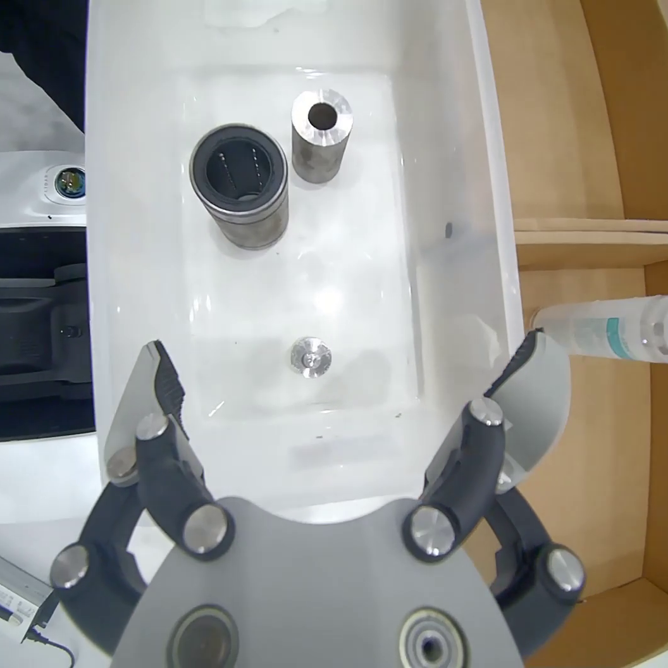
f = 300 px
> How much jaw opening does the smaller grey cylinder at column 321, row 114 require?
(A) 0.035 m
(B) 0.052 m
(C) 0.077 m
A
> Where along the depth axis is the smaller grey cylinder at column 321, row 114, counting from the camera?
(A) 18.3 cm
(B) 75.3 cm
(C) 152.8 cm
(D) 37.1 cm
A
